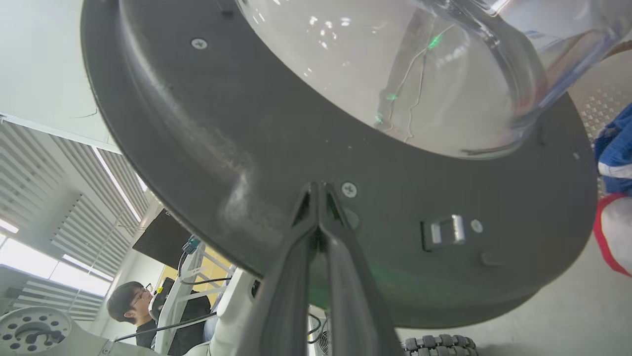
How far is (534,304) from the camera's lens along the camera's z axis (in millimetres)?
455

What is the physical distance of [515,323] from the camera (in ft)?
1.57

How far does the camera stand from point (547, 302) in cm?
43.3

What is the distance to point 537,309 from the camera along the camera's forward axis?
0.45m

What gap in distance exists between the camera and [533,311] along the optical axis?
453 mm
